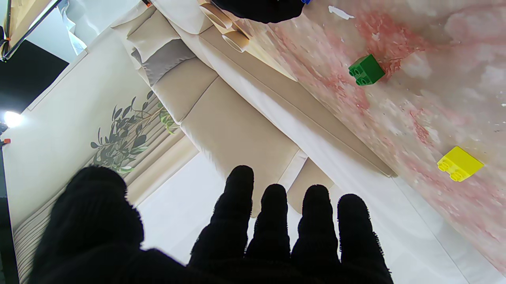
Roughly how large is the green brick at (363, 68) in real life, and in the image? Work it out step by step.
Physical size: about 3.5 cm
Opposite edges: (357, 60), (374, 83)
Apparent size = sqrt((374 - 357)^2 + (83 - 60)^2) = 29 px
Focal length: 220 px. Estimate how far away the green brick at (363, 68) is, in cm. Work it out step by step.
Depth = focal length * physical size / apparent size = 220 * 3.5 / 29 = 26.6 cm
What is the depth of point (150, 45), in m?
0.842
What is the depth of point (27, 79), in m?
2.163
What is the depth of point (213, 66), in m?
0.711
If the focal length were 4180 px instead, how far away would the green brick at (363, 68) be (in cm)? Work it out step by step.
Depth = focal length * physical size / apparent size = 4180 * 3.5 / 29 = 504.5 cm
